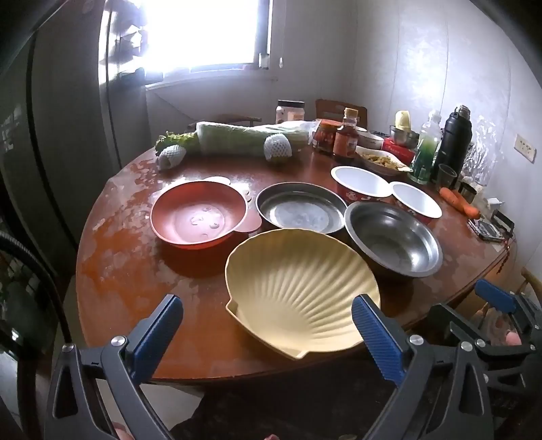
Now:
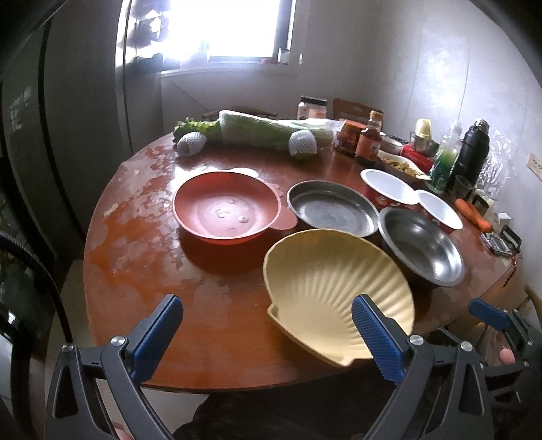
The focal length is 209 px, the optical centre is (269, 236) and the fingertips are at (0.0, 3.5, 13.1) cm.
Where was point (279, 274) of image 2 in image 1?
[243, 274]
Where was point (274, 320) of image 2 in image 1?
[234, 317]
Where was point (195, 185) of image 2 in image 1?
[171, 197]
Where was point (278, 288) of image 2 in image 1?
[241, 288]
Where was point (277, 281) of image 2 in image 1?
[241, 281]
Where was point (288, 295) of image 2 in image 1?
[251, 293]
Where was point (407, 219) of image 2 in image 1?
[380, 212]
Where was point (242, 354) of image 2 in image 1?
[208, 348]
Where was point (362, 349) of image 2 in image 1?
[324, 344]
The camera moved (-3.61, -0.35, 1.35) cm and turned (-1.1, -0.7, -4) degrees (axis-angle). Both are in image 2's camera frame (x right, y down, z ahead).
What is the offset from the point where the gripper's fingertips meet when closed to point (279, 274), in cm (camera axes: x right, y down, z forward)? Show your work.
In image 1: (243, 274)
Lens distortion: small
Without the rotation = (243, 274) rotated by (1.1, 0.7, 4) degrees = (243, 268)
Disparity in x = 243 - 279 = -36 px
Pixels from centre = 243 - 269 = -26 px
Depth = (focal length * move right - pixels from centre * move ahead) / disparity = (209 * (-3.61) - (-26) * 1.35) / (-36) = (-754.49 - (-35.1)) / (-36) = -719.39 / (-36) = 20.0 cm
Right of the camera = (x - centre x) * depth / focal length = (279 - 269) * 20.0 / 209 = 1.0 cm
Down from the camera = (y - centre y) * depth / focal length = (274 - 236) * 20.0 / 209 = 3.6 cm
Offset = (right, down, depth) - fingertips = (1.0, 3.6, 20.0) - (0.0, 3.5, 13.1) = (1.0, 0.1, 6.9) cm
Between the fingers? no
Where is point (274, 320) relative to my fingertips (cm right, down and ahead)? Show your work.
In image 1: (234, 317)
Lens distortion: too large to triangulate
Depth by eye ≈ 14.3 cm
Right of the camera ≈ 0.4 cm
Down from the camera ≈ 6.1 cm
Offset = (right, down, depth) - fingertips = (0.4, 6.1, 14.3) - (0.0, 3.5, 13.1) = (0.4, 2.6, 1.2) cm
Between the fingers? no
